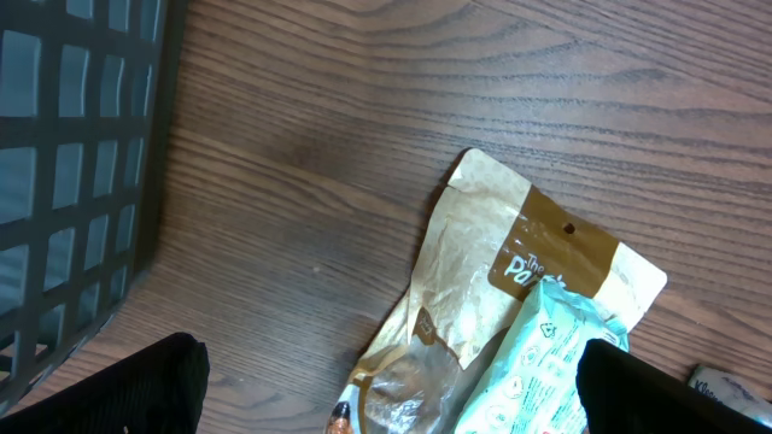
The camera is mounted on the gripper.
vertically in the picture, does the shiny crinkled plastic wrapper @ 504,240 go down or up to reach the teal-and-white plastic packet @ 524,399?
Down.

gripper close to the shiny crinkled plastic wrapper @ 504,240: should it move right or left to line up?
Right.

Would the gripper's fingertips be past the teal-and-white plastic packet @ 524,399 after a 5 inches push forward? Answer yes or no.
Yes.

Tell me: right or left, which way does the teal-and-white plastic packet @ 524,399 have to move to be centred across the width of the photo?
Left.

